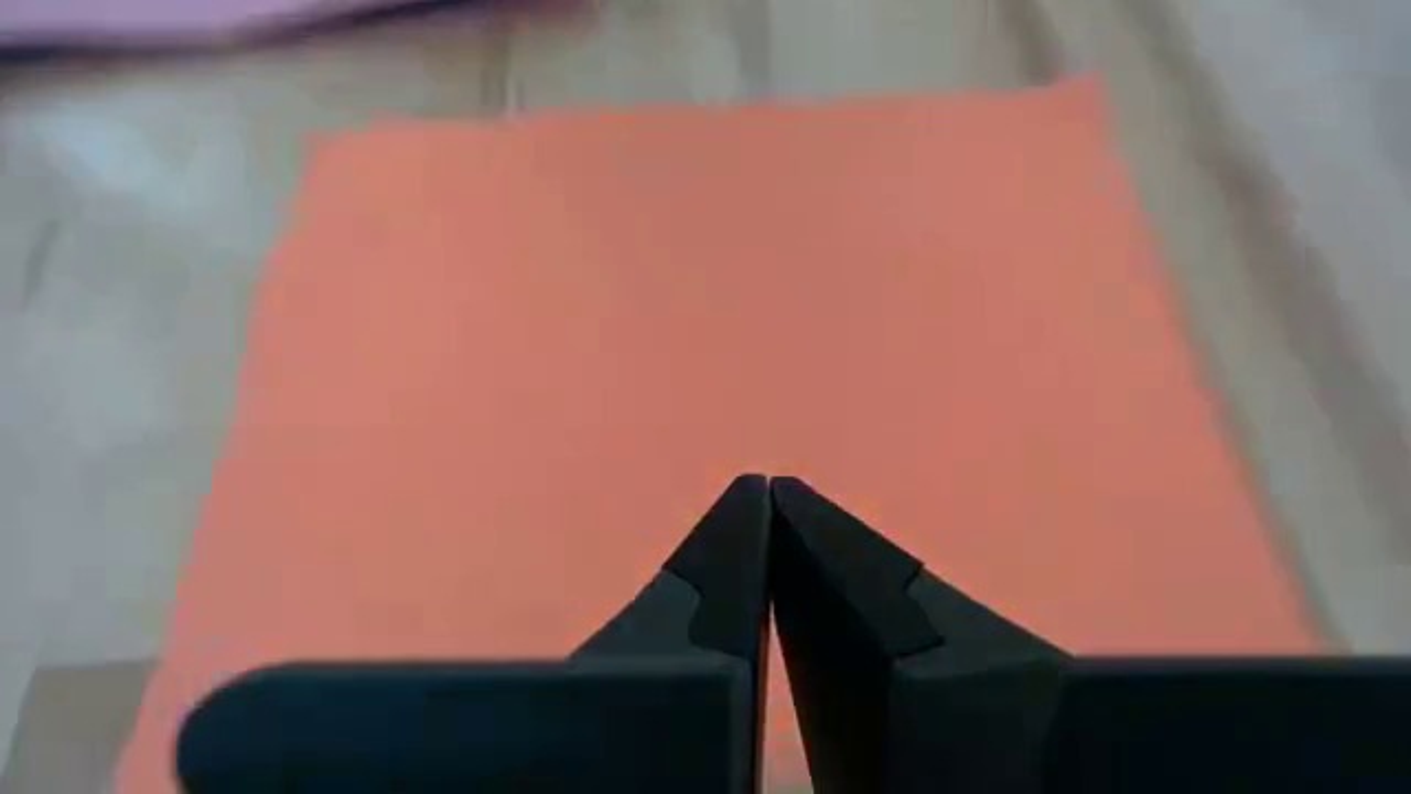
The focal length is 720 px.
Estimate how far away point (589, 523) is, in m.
0.20
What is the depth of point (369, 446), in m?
0.21
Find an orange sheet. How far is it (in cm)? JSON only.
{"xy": [605, 309], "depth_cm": 23.0}
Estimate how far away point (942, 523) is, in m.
0.19
